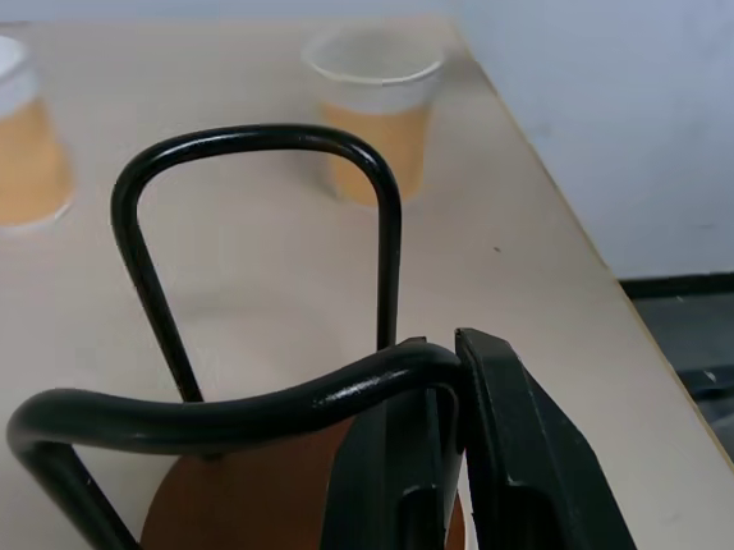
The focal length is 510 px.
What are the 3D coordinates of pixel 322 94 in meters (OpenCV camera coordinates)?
(-0.022, -0.093, 0.261)

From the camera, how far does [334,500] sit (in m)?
0.06

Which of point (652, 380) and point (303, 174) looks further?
point (303, 174)

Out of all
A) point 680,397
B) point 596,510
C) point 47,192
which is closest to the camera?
point 596,510

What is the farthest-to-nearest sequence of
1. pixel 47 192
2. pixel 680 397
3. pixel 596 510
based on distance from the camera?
1. pixel 47 192
2. pixel 680 397
3. pixel 596 510

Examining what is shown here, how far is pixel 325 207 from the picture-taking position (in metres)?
0.29

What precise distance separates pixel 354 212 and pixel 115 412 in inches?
9.00

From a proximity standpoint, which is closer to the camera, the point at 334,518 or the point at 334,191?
the point at 334,518

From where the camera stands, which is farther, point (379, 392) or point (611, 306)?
point (611, 306)

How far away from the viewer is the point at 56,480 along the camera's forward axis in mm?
81

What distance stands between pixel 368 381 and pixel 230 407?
1.8 cm

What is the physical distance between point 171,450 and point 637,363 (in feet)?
0.71

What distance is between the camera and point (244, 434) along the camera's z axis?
0.06 meters

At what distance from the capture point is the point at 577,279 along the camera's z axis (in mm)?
258

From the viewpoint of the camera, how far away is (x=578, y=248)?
27.4cm

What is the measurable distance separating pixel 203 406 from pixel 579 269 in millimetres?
240

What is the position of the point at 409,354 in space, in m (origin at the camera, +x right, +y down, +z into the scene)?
(0.006, 0.011, 0.071)

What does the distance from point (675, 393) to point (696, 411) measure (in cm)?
1.0

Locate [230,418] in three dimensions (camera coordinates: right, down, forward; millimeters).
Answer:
(-17, 18, 62)

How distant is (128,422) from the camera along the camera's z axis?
0.06 meters

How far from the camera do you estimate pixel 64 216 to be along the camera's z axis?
0.28 meters

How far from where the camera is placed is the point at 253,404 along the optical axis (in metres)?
0.06

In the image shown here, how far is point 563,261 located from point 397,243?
16.7 cm
